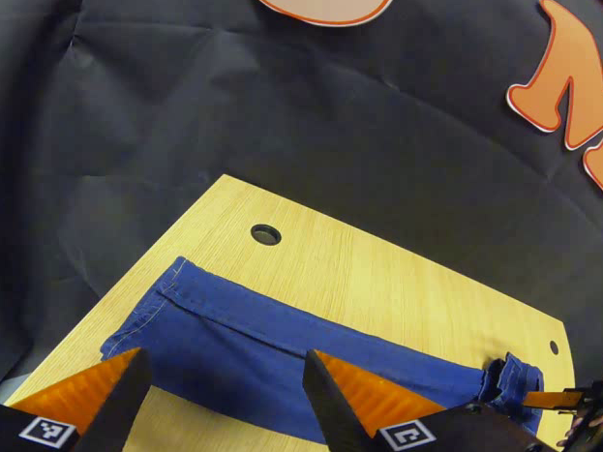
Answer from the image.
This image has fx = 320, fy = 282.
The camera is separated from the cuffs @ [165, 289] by 35.6 cm.
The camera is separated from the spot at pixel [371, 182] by 57.1 cm.
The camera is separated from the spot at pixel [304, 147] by 54.4 cm.
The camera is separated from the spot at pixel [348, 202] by 61.6 cm.
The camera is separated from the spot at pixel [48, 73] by 32.4 cm.
